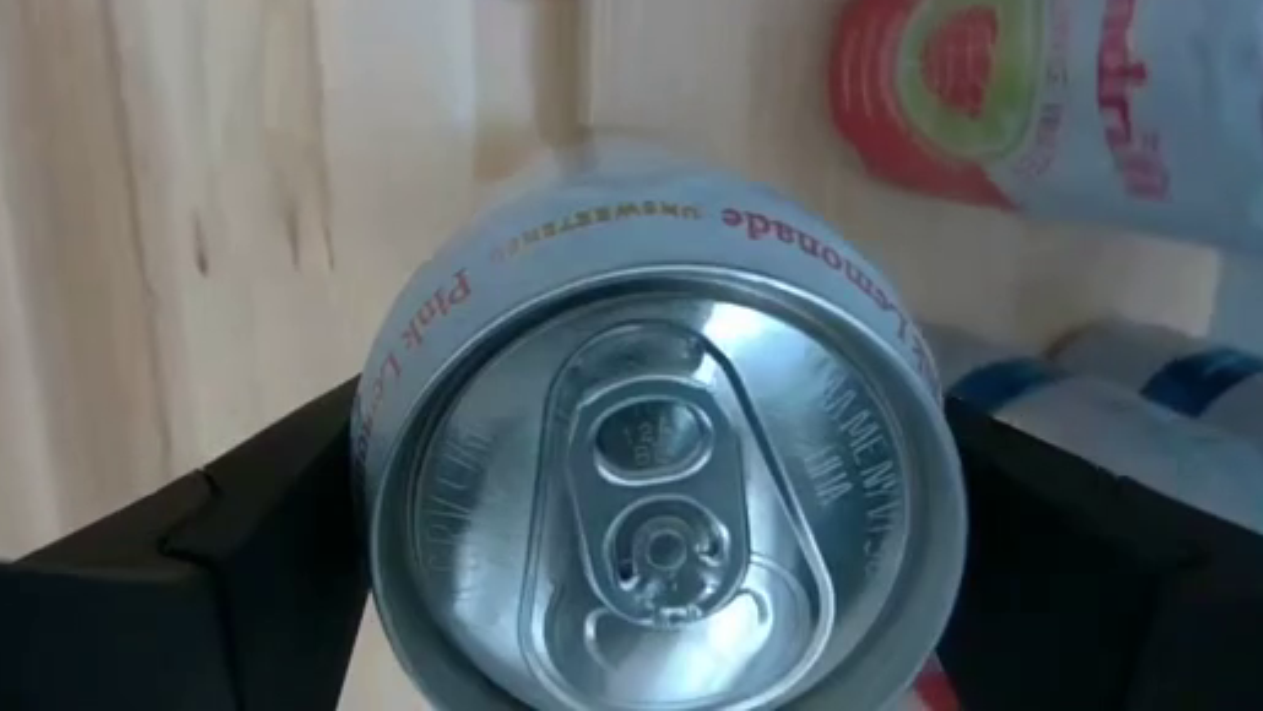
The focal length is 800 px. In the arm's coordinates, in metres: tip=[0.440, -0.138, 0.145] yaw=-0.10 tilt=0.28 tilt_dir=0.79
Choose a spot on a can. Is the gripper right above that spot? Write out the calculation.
Can: pixel (660, 476)
Spot straight below the gripper: (635, 408)
Gap right in the image ~ -0.007 m (measured parallel to the ground, though from here the point appears right of the landing spot)
Gap up in the image ~ 0.004 m
Image right, in the arm's axes = (cos(yaw), sin(yaw)) = (cos(-0.10), sin(-0.10)) = (0.995, -0.100)
Image up, in the arm's axes = (-sin(yaw), cos(yaw)) = (0.100, 0.995)
Move = gap right * image right + gap up * image up = -0.007 * (0.995, -0.100) + 0.004 * (0.100, 0.995) = (-0.007, 0.005) m
Target = tip + move = (0.440, -0.138) + (-0.007, 0.005) = (0.433, -0.133) m
Distance to move = sqrt((-0.007)**2 + 0.005**2) = 0.009 m
Lined up (within 0.02 m)? 0.009 < 0.02, so yes
